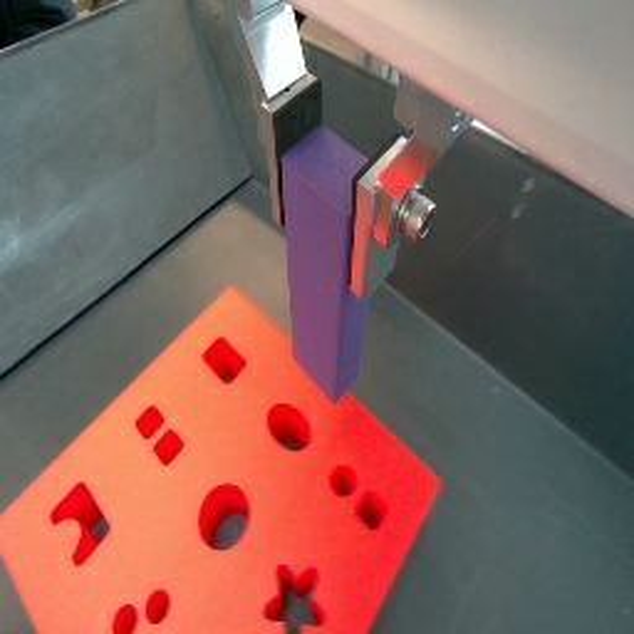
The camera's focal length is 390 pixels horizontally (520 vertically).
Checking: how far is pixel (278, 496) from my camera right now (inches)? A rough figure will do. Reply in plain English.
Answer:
Pixel (278, 496) has a depth from the camera of 11 inches.
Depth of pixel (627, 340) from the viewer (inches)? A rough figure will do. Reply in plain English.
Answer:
Pixel (627, 340) appears at a camera distance of 12 inches.
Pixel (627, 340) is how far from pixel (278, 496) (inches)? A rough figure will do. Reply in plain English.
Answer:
distance from pixel (278, 496) to pixel (627, 340) is roughly 11 inches
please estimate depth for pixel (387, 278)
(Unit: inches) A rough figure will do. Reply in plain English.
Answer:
The estimated depth of pixel (387, 278) from the camera is 17 inches.
